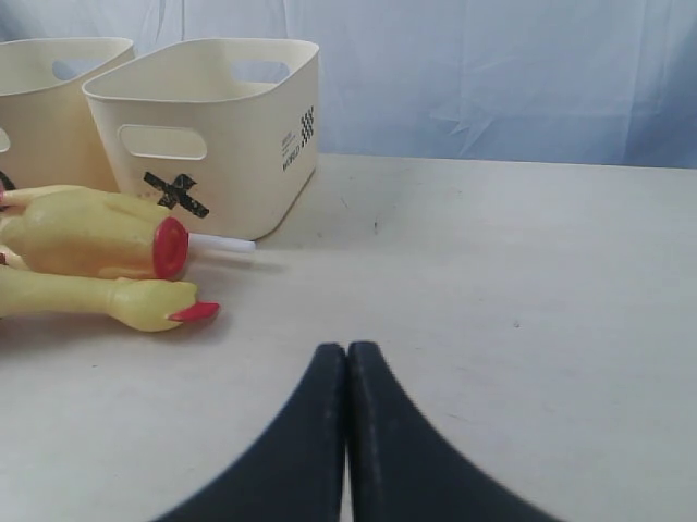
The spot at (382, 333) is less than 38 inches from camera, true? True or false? true
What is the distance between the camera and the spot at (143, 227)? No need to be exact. around 17 inches
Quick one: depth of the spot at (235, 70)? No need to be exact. around 28 inches
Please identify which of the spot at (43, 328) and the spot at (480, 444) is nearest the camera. the spot at (480, 444)
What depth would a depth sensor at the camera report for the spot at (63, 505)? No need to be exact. around 12 inches
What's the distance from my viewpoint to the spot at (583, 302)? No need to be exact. around 17 inches
